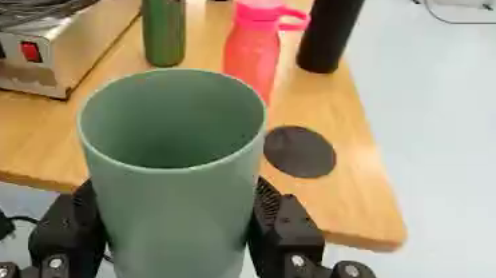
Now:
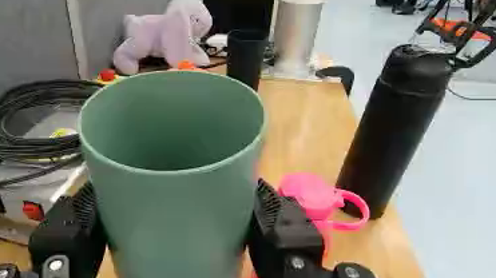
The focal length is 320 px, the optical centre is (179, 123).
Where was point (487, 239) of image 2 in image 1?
[447, 142]
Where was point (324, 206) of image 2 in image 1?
[271, 7]
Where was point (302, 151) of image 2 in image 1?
hidden
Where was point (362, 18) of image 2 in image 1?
out of view
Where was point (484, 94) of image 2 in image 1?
[466, 18]
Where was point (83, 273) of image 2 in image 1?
on the gripper
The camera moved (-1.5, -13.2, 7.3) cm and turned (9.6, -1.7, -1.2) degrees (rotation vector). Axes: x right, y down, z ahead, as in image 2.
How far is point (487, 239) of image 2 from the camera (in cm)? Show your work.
Match in image 1: (447, 142)
Lens distortion: too large to triangulate
Depth by eye ≈ 126.6 cm
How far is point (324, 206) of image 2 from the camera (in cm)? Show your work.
Match in image 1: (271, 7)
Lens distortion: small
Corrected for the turn = (271, 7) rotated by (-9.6, 1.7, 1.2) degrees = (279, 66)
Disparity in y = 66 - 206 = -140 px
Pixels from centre = 66 - 123 = -57 px
Depth = (focal length * move down - pixels from centre * move ahead) / disparity = (320 * (-13.2) - (-57) * 7.3) / (-140) = (-4224 - (-416.1)) / (-140) = -3807.9 / (-140) = 27.2 cm
